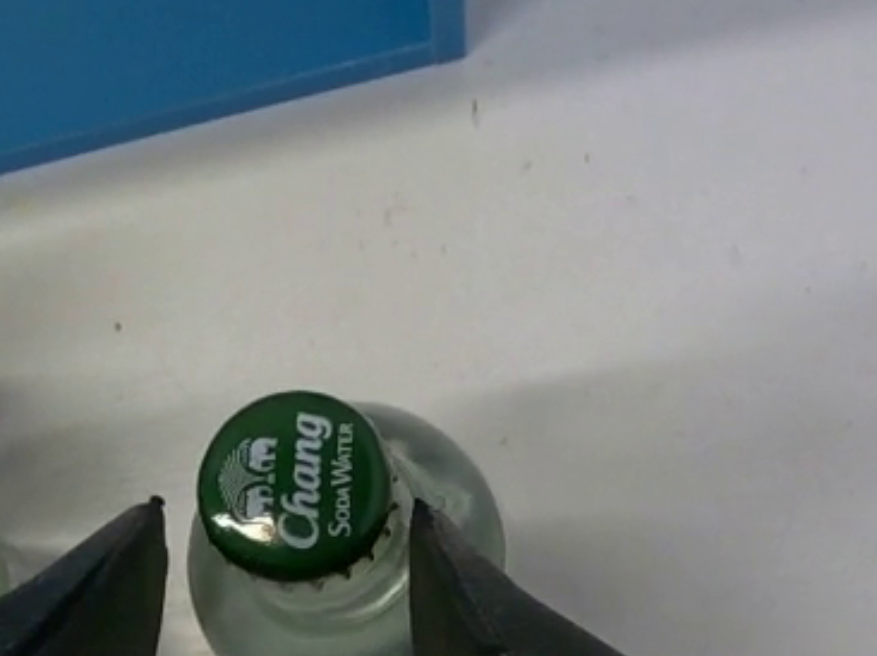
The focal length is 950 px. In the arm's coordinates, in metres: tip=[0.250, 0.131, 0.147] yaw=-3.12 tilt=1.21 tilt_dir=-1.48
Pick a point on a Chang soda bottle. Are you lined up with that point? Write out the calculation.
Chang soda bottle: pixel (310, 480)
Going straight down, the gripper lands at: (283, 533)
Gap right in the picture ≈ 0.009 m
Gap up in the picture ≈ 0.002 m
Picture right, in the arm's axes = (cos(yaw), sin(yaw)) = (cos(-3.12), sin(-3.12)) = (-1.000, -0.022)
Picture up, in the arm's axes = (-sin(yaw), cos(yaw)) = (0.022, -1.000)
Move = gap right · picture right + gap up · picture up = 0.009 · (-1.000, -0.022) + 0.002 · (0.022, -1.000) = (-0.009, -0.002) m
Target = tip + move = (0.250, 0.131) + (-0.009, -0.002) = (0.241, 0.129) m
Distance to move = √((-0.009)² + (-0.002)²) = 0.009 m
Lined up (within 0.02 m)? 0.009 < 0.02, so yes
